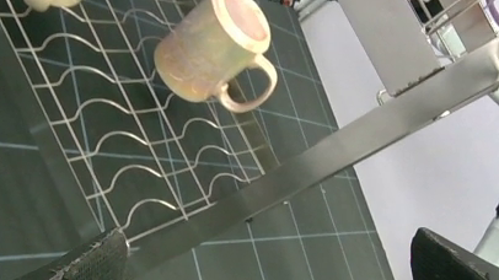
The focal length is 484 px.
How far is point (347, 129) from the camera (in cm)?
26.8
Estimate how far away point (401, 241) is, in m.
0.933
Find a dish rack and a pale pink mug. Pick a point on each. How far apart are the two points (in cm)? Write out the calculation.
Dish rack: at (364, 0), depth ~ 24.4 cm
Pale pink mug: at (215, 43), depth ~ 49.5 cm
Gap across the image ~ 12.0 cm
Depth gap = 49.5 - 24.4 = 25.1 cm
Straight-line distance = sqrt(gap across the image**2 + depth gap**2) = sqrt(12.0**2 + 25.1**2) = 27.8 cm
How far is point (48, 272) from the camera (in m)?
0.110
